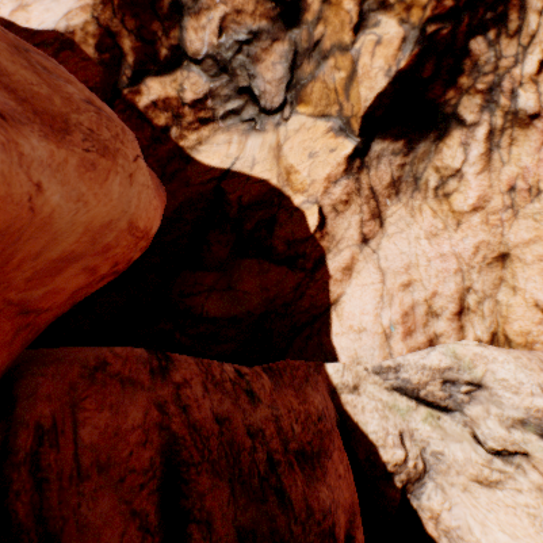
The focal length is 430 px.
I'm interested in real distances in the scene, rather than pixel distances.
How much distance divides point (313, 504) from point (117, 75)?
13.1m

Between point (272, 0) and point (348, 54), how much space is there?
3390 millimetres

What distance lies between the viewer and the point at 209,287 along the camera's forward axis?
12571 millimetres

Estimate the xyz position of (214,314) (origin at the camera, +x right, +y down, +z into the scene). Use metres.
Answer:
(-1.53, 1.12, 11.99)

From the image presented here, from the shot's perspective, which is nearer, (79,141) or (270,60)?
(79,141)

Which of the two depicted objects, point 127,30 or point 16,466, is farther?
point 127,30

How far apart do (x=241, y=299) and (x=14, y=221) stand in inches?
319

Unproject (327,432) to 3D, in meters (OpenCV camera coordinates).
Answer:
(1.11, 3.14, 8.91)

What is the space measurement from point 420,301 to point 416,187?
403 cm

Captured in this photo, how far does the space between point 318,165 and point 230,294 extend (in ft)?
15.9

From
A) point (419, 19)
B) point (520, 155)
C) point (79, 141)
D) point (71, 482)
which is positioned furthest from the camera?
point (520, 155)

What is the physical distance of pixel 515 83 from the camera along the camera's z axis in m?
12.5

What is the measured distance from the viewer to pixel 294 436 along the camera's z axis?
8.49 metres

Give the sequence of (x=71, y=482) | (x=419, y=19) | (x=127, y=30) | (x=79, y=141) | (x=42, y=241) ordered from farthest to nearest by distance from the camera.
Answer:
1. (x=127, y=30)
2. (x=419, y=19)
3. (x=71, y=482)
4. (x=79, y=141)
5. (x=42, y=241)

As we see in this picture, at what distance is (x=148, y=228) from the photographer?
8100 mm

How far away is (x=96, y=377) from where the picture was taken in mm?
8136

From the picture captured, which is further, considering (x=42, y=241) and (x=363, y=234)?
(x=363, y=234)

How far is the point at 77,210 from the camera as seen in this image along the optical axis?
224 inches

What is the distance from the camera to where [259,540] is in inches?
294

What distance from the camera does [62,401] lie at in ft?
24.9

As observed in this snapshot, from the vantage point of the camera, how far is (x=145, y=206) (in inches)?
301

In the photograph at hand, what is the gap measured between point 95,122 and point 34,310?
9.32ft

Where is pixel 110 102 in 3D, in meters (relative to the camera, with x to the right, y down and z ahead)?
(-5.07, -5.38, 13.31)
